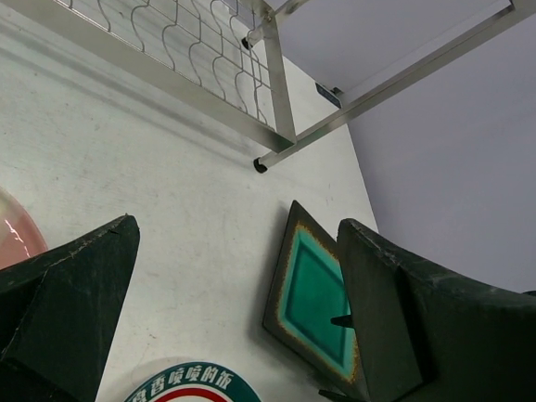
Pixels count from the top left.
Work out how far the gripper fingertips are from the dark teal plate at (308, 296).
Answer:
About 368 millimeters.
